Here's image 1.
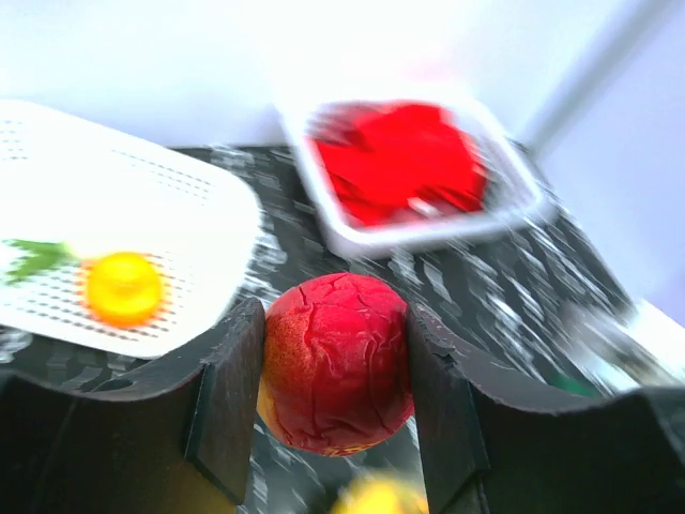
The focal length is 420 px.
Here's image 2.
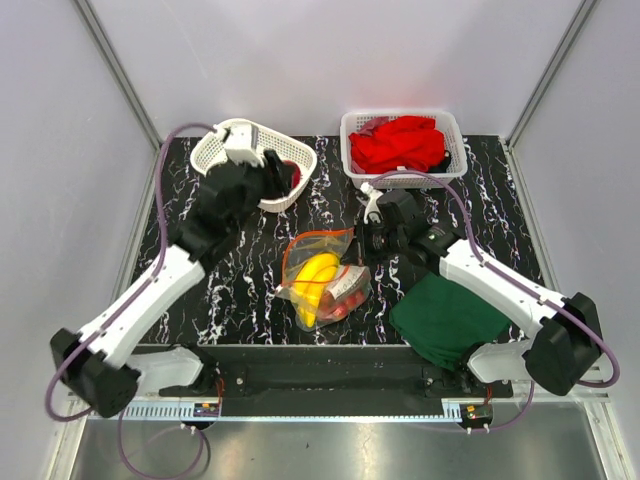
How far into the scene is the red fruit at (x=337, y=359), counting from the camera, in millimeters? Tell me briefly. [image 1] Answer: 127mm, roughly.
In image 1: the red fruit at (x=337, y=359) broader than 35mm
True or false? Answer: True
